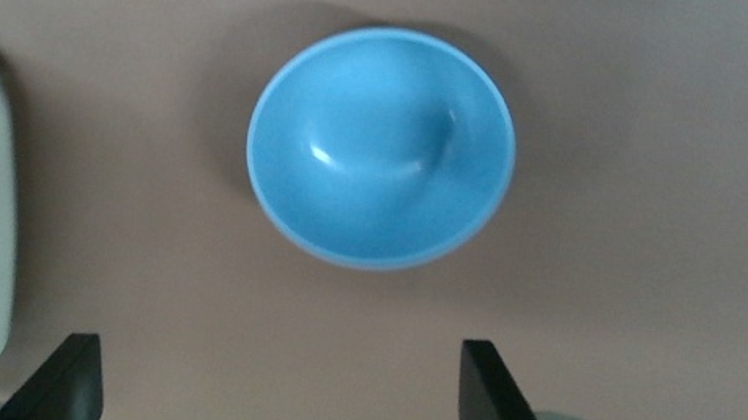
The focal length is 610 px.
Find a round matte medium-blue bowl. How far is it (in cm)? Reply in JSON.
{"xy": [383, 131], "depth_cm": 36.3}
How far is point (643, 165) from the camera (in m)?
0.369
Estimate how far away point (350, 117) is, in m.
0.359
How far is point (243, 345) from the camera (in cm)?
44.1
